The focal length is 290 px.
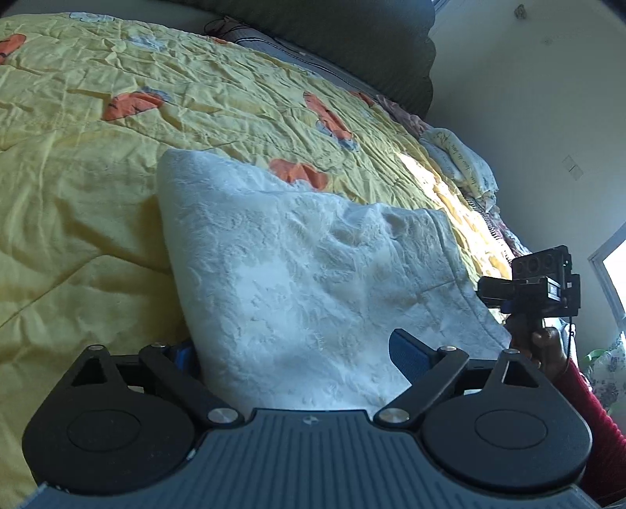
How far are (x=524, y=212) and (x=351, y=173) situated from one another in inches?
79.54

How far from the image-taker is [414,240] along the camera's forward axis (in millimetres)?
276

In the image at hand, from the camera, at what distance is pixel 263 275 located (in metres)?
0.147

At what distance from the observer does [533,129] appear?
1.527 meters

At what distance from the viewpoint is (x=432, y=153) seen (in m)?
1.043

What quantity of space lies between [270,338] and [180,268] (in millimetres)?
53

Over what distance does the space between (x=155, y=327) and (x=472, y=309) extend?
277mm

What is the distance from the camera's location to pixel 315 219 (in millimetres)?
201

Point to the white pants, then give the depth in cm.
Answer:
[297,282], 16.5 cm

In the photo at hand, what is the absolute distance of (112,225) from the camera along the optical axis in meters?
0.146

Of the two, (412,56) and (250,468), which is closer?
(250,468)

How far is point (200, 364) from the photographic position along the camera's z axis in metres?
0.113

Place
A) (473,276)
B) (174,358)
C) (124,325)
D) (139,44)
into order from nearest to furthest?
(174,358) → (124,325) → (139,44) → (473,276)

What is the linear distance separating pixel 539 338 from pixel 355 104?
2.389 feet

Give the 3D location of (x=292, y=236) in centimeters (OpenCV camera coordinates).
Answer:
(-1.0, -1.5, 17.9)

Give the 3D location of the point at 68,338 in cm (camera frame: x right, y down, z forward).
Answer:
(-11.2, 3.6, 9.8)

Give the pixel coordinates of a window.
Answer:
(616, 274)

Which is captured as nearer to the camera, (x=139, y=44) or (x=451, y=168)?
(x=139, y=44)

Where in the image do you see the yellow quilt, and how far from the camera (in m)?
[98, 176], 0.156 m

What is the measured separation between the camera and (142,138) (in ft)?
0.663
